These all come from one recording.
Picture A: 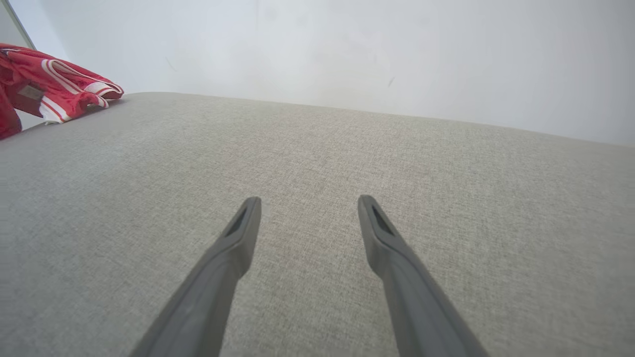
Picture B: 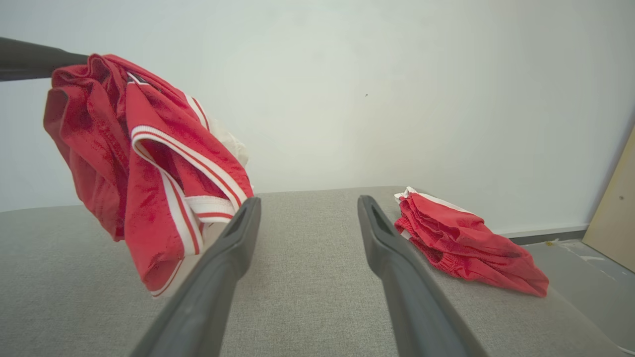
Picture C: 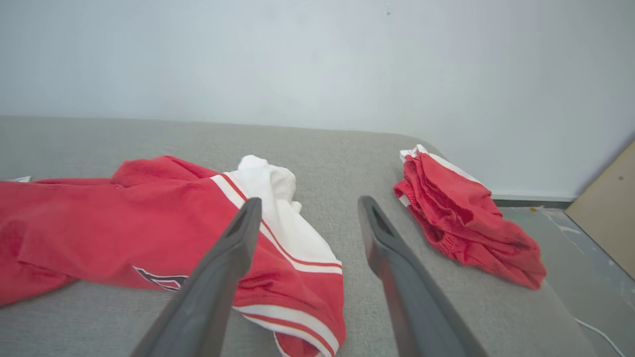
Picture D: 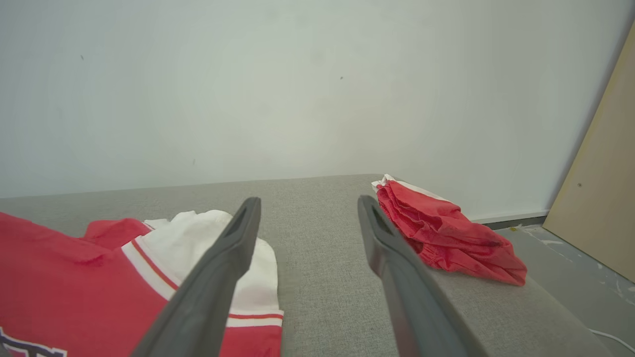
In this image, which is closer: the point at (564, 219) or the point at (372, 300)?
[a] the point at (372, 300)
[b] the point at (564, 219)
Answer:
a
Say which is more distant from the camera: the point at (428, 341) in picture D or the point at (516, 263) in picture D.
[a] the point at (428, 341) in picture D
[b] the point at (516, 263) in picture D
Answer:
b
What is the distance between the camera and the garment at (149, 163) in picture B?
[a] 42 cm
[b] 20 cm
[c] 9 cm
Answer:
b
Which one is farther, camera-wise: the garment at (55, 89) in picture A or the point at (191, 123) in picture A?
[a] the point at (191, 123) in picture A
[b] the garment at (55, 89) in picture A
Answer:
b
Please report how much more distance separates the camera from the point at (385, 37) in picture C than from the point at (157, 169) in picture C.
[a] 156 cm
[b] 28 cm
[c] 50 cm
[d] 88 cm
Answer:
b
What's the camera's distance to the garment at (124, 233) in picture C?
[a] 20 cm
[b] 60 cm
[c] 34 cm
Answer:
a
